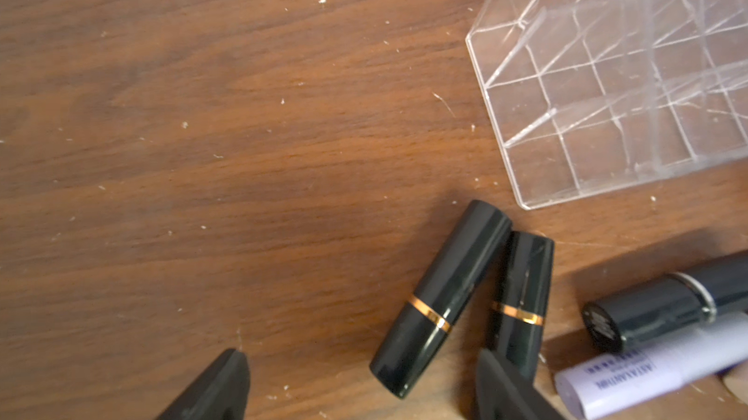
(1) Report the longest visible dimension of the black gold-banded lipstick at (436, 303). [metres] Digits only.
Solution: 0.081
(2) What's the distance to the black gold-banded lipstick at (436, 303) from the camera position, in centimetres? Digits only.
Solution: 12.5
